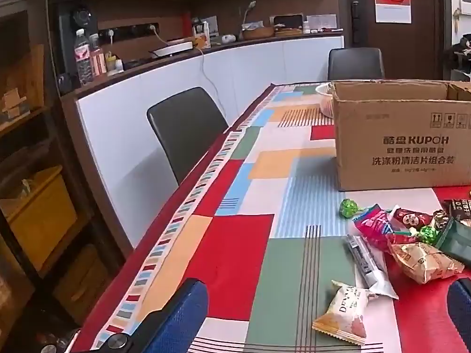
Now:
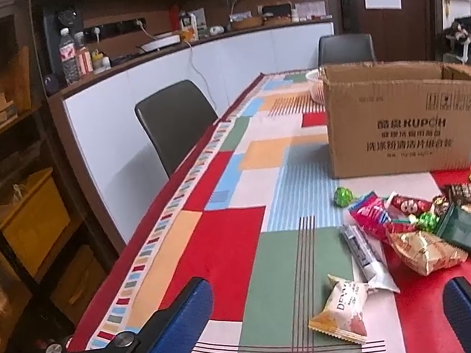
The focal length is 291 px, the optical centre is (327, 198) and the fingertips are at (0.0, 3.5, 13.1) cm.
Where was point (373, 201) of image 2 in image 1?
[377, 213]
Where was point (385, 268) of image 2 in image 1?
[386, 276]
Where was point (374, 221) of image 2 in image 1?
[377, 232]
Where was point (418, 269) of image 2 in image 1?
[417, 278]
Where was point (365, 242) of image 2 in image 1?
[368, 251]
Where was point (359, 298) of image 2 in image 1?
[360, 302]
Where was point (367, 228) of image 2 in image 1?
[370, 238]
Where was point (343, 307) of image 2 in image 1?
[345, 309]
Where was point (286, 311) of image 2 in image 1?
[290, 313]
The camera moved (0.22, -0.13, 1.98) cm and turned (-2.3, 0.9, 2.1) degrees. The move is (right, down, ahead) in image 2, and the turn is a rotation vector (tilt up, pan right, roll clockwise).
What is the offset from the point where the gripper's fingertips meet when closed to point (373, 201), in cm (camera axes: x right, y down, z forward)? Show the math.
Match in image 1: (377, 213)
Lens distortion: small
With the camera's turn undone = (377, 213) rotated by (2.3, -0.9, -2.1) degrees = (373, 200)
Shift in y = 200 - 201 = -1 px, too small to triangulate
Depth by eye ≈ 33.3 cm
Right of the camera = (x - centre x) · depth / focal length = (373 - 327) · 33.3 / 291 = 5.3 cm
Down from the camera = (y - centre y) · depth / focal length = (201 - 198) · 33.3 / 291 = 0.3 cm
From the fingertips = (right, down, depth) - fingertips = (5.3, 0.3, 33.3) - (0.0, 3.5, 13.1) = (5.3, -3.2, 20.2) cm
If I closed now, would that point be between the fingertips? no
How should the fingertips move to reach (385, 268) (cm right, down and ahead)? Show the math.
Match in image 1: (386, 276)
Lens distortion: small
With the camera's turn undone = (386, 276) rotated by (2.3, -0.9, -2.1) degrees = (383, 261)
Shift in y = 261 - 268 = -7 px, too small to triangulate
Depth by eye ≈ 27.6 cm
Right of the camera ≈ 5.7 cm
Down from the camera ≈ 6.9 cm
From the fingertips = (right, down, depth) - fingertips = (5.7, 6.9, 27.6) - (0.0, 3.5, 13.1) = (5.7, 3.4, 14.5) cm
If I closed now, would that point be between the fingertips? no
